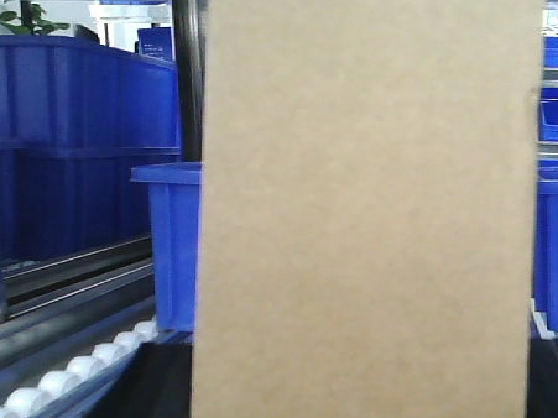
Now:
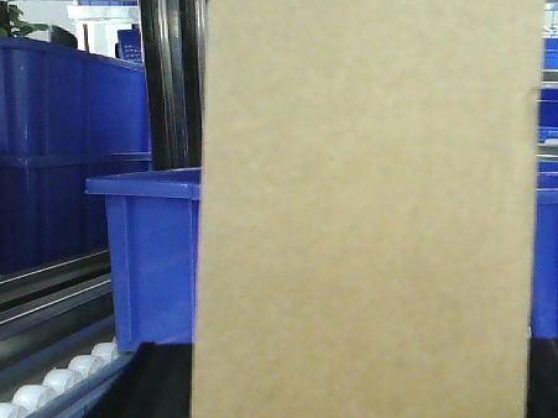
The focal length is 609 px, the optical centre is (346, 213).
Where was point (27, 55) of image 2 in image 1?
[69, 52]
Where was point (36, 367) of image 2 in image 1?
[85, 341]
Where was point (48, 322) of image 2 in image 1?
[92, 302]
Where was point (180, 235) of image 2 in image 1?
hidden
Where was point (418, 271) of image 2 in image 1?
moved
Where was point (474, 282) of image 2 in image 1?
moved
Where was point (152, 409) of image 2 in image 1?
on the gripper
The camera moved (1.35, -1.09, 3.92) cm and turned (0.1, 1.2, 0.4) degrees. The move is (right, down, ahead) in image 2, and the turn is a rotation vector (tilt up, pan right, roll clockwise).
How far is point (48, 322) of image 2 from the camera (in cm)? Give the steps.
Same point in image 1: (92, 302)
Lens distortion: small
Without the rotation = (92, 302) rotated by (-0.1, -1.2, -0.4) degrees = (77, 306)
Disparity in x = 77 − 48 = 29 px
Pixels from centre = 77 − 346 = -269 px
Depth = (focal length × move right − pixels from centre × move ahead) / disparity = (609 × 1.35 − (-269) × 3.92) / 29 = (822.15 − (-1054.48)) / 29 = 1876.63 / 29 = 64.7 cm
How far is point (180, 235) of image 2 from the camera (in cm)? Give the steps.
Same point in image 1: hidden, so can't triangulate
Depth by eye ≈ 58.7 cm
